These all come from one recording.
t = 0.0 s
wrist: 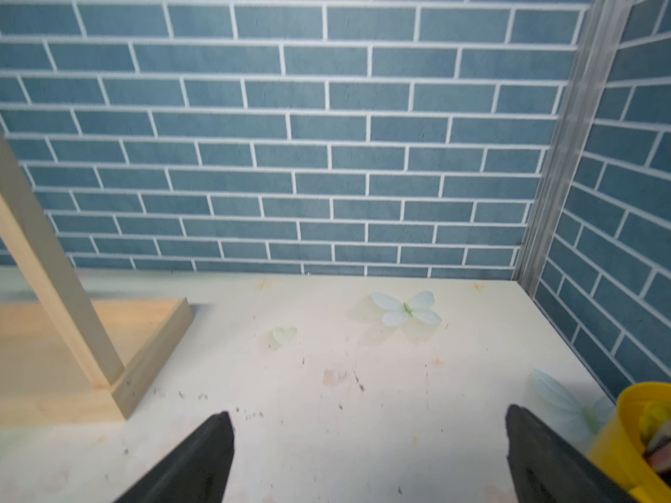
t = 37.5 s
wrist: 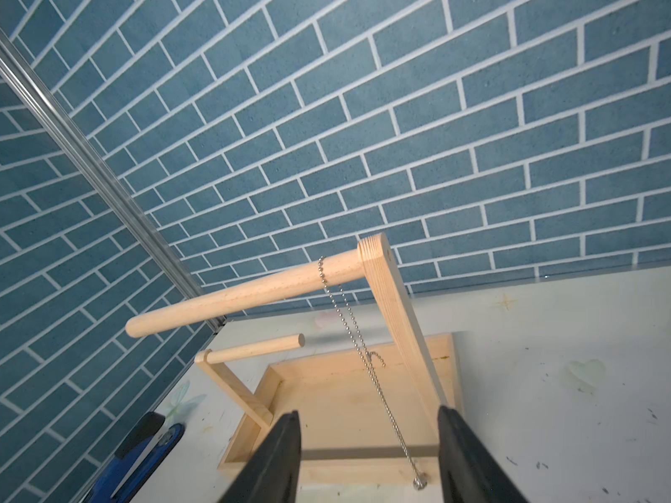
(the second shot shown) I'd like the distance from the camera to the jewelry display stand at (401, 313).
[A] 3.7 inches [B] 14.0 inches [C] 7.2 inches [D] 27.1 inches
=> [C]
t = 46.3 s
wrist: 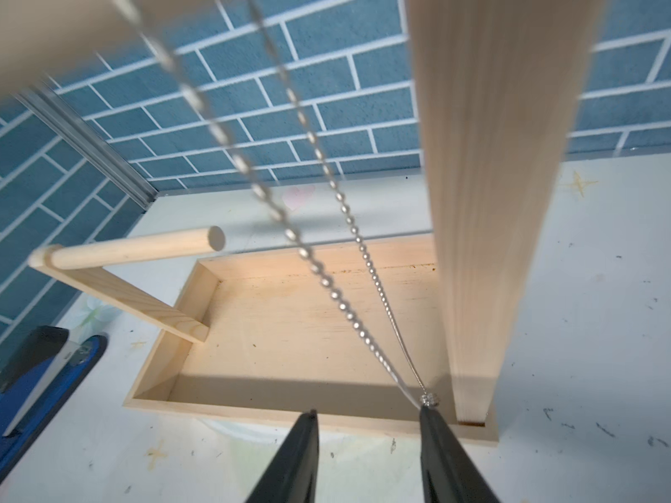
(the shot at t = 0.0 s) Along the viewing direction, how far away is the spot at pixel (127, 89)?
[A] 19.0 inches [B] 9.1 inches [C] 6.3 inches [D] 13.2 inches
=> [A]
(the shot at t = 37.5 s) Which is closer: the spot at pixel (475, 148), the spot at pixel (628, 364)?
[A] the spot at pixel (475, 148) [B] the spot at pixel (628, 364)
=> [B]
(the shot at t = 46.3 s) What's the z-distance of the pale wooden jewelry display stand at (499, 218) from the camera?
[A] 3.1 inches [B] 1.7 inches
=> [B]
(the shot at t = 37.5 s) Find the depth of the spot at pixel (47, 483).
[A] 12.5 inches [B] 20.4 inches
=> [B]
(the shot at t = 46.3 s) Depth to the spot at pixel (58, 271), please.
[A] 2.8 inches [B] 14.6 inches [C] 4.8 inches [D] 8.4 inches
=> [D]
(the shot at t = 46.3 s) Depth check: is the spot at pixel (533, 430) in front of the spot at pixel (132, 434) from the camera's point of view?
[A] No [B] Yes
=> [B]
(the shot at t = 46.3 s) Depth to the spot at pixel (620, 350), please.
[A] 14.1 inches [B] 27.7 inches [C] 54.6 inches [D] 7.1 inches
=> [D]
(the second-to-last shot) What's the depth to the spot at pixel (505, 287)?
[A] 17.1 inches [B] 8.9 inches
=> [A]
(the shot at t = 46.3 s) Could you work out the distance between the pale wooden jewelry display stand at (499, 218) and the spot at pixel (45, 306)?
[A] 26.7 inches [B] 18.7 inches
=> [A]
